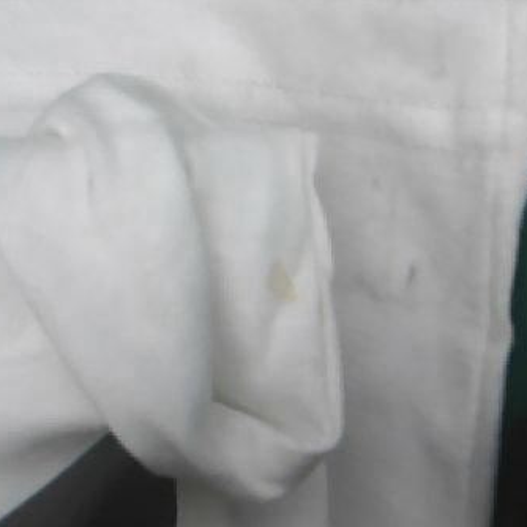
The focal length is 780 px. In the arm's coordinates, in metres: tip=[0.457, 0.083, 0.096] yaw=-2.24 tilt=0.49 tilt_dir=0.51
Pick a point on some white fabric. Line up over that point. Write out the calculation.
White fabric: at (81, 242)
Where the gripper would land: (362, 452)
Gap right in the picture ≈ -0.031 m
Gap up in the picture ≈ 0.036 m
Picture right, in the arm's axes = (cos(yaw), sin(yaw)) = (cos(-2.24), sin(-2.24)) = (-0.620, -0.784)
Picture up, in the arm's axes = (-sin(yaw), cos(yaw)) = (0.784, -0.620)
Move = gap right · picture right + gap up · picture up = -0.031 · (-0.620, -0.784) + 0.036 · (0.784, -0.620) = (0.047, 0.002) m
Target = tip + move = (0.457, 0.083) + (0.047, 0.002) = (0.504, 0.085) m
Distance to move = √(0.047² + 0.002²) = 0.047 m
Lined up to begin with (within 0.02 m)? 0.047 ≥ 0.02, so no
